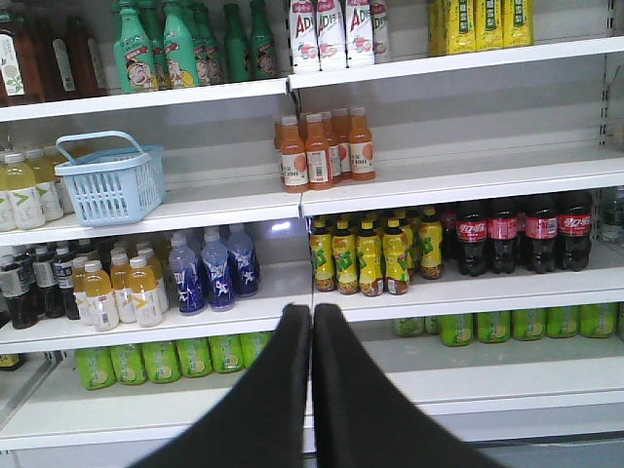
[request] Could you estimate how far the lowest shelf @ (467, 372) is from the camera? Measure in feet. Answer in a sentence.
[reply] Measured from the camera, the lowest shelf @ (467, 372) is 4.4 feet away.
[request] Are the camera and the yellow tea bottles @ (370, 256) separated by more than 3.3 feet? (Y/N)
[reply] Y
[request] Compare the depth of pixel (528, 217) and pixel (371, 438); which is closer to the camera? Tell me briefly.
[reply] Depth-wise, of pixel (528, 217) and pixel (371, 438), the nearer is pixel (371, 438).
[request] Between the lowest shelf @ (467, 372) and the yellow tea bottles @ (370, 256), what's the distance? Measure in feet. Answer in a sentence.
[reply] Measured point to point, the lowest shelf @ (467, 372) and the yellow tea bottles @ (370, 256) are 1.4 feet apart.
